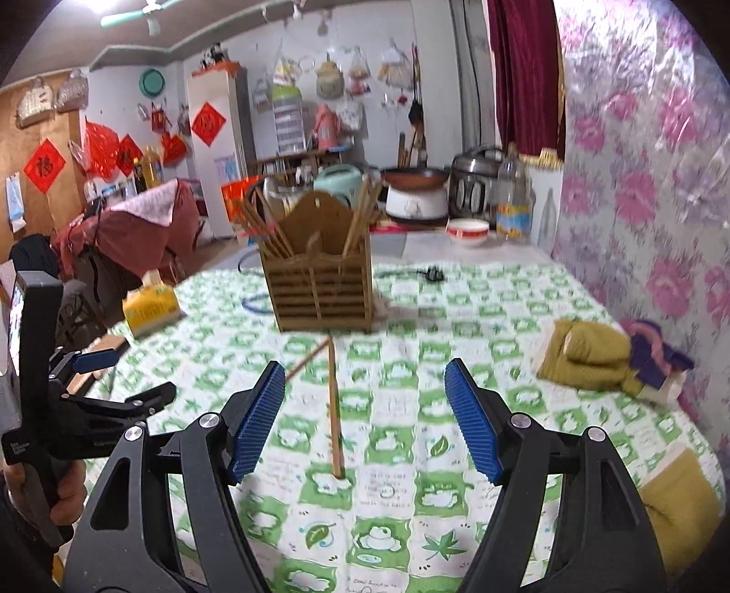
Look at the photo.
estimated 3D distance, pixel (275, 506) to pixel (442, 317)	0.332 m
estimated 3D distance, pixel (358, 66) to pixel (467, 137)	1.143 m
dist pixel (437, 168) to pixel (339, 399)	0.940 m
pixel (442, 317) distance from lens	0.407 m
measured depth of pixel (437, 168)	0.961 m
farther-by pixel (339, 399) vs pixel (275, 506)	0.115 m
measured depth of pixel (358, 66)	1.863 m
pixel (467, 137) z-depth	1.979 m
